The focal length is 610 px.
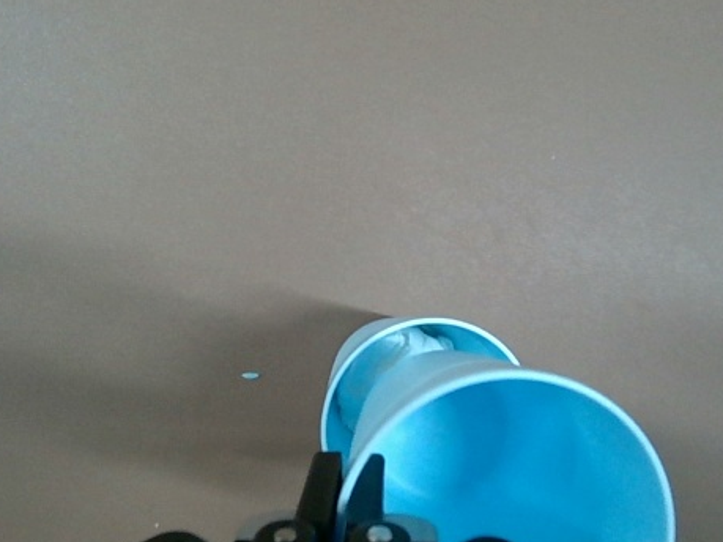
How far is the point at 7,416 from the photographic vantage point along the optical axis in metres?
0.271

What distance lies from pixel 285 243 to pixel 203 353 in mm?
62

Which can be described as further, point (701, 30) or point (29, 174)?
point (701, 30)

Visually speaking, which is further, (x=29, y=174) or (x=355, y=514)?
(x=29, y=174)

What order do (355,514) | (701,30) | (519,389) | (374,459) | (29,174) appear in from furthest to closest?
1. (701,30)
2. (29,174)
3. (519,389)
4. (374,459)
5. (355,514)

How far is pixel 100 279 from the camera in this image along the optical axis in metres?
0.273

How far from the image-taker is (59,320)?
0.272 metres

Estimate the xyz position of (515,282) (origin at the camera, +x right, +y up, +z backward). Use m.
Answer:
(0.075, -0.006, -0.294)

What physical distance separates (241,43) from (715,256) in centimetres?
25.6

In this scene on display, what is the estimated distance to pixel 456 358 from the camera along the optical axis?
214mm

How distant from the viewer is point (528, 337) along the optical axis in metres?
0.296

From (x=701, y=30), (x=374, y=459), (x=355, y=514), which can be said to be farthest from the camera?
(x=701, y=30)

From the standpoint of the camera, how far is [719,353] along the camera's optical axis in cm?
30.9

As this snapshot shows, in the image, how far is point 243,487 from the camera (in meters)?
0.283

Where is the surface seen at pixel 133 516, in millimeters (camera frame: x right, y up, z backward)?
(-104, -111, -278)

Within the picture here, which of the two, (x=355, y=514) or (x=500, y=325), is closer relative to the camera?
(x=355, y=514)

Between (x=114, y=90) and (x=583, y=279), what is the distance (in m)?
0.235

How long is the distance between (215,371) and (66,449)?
0.240 ft

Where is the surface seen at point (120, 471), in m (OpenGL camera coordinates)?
(-0.108, -0.091, -0.277)

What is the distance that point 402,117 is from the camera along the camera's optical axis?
0.935 ft

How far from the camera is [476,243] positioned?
292 mm

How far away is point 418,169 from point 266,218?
74mm

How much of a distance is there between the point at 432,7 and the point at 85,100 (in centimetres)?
16.1
